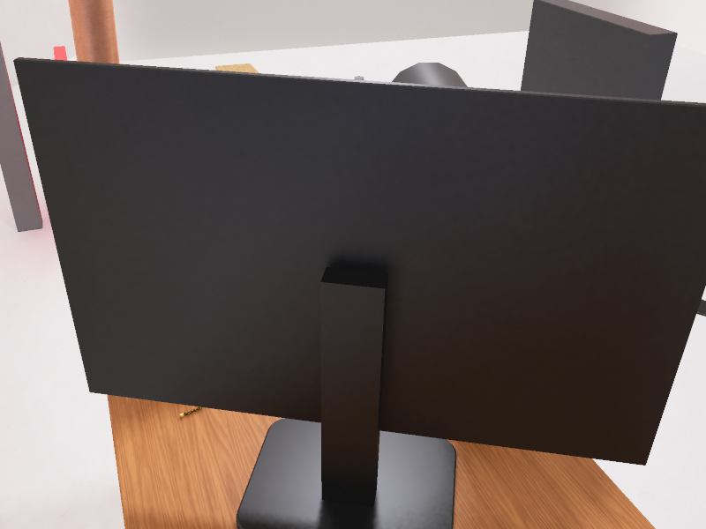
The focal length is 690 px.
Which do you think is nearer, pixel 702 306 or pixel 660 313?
pixel 660 313

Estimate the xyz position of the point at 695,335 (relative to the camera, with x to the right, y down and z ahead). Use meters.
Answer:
(1.143, 0.237, 2.316)

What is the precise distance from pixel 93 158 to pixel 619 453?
0.55 metres

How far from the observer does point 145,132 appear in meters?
0.57

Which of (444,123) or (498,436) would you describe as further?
(498,436)

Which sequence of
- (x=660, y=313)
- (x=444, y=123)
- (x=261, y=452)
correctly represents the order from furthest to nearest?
(x=261, y=452)
(x=660, y=313)
(x=444, y=123)

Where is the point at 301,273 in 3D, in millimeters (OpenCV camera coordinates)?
(-46, 8, 618)

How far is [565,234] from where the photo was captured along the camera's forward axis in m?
0.56

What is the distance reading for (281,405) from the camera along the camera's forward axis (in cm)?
70.3

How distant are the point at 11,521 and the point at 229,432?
1.12 m

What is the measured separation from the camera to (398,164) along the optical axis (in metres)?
0.55

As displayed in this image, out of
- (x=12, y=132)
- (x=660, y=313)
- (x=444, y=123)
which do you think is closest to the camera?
(x=444, y=123)

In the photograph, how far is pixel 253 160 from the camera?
0.57 m

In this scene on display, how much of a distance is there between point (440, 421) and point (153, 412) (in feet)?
1.21

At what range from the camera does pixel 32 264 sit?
8.601 ft

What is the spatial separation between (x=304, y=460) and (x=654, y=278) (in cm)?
41.8

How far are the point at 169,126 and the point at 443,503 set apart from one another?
0.47 metres

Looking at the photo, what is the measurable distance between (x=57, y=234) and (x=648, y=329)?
53.1 cm

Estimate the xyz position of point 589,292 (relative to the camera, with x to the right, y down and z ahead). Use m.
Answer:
(0.197, 0.023, 0.580)

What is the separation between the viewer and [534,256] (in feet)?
1.88

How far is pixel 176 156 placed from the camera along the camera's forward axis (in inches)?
22.78

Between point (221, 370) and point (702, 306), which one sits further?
point (702, 306)

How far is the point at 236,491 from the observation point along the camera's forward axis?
2.446 ft
